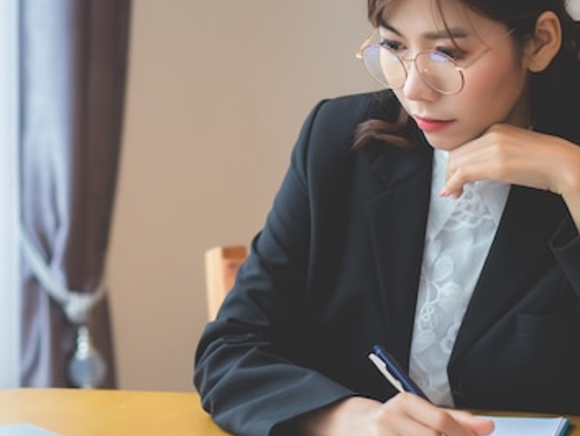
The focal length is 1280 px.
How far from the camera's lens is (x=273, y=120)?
371cm

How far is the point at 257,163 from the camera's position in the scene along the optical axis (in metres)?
3.71

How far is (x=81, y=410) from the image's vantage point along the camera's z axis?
1.53 metres

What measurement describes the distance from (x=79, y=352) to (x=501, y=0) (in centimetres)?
184

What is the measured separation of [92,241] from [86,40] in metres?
0.48

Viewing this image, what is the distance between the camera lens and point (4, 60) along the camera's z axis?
288 cm

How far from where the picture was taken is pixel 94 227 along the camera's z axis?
3.11 m

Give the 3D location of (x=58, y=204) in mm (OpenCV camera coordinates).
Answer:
(-546, -31, 2995)

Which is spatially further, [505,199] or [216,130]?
[216,130]

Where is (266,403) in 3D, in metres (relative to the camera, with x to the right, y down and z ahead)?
(-0.03, 0.20, 1.39)

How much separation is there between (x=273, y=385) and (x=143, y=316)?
6.92ft

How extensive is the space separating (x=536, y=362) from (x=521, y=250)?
0.46 feet

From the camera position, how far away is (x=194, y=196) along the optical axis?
3.63m

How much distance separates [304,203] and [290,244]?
0.06 meters

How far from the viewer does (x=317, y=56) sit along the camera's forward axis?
12.1 ft

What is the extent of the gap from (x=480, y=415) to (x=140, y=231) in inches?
83.9

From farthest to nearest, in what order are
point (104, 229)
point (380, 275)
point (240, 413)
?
point (104, 229) > point (380, 275) > point (240, 413)

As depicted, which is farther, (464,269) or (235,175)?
(235,175)

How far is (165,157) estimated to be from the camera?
357 cm

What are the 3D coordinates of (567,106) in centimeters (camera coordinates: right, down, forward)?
(37, -15, 171)

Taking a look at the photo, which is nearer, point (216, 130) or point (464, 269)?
point (464, 269)

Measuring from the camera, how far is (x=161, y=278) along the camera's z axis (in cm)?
357

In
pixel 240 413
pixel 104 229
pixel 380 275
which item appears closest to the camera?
pixel 240 413
